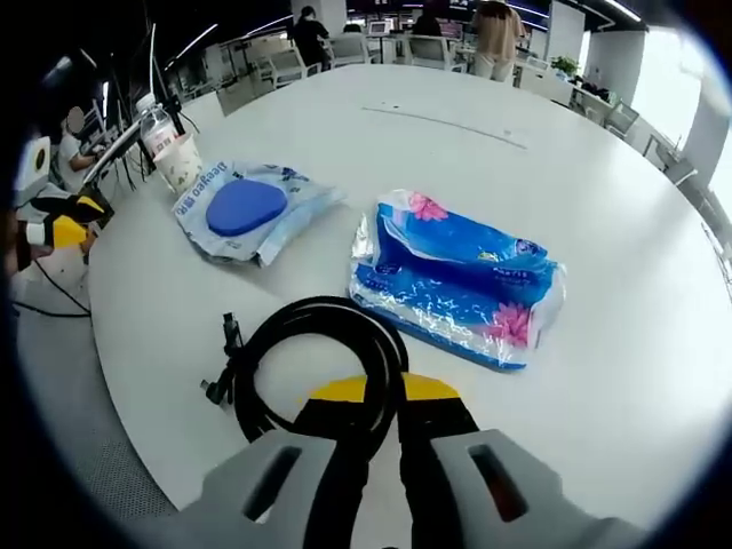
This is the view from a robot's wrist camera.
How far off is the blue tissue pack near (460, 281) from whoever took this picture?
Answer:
Approx. 5.8 inches.
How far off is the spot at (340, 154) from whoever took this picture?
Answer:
Approx. 10.6 inches.
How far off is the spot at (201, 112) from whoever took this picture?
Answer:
Approx. 47.2 inches.
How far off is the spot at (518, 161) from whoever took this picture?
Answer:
Approx. 10.1 inches.
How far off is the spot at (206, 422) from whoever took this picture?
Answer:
Approx. 4.2 inches.
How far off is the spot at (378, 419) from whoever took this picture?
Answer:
Approx. 4.4 inches.
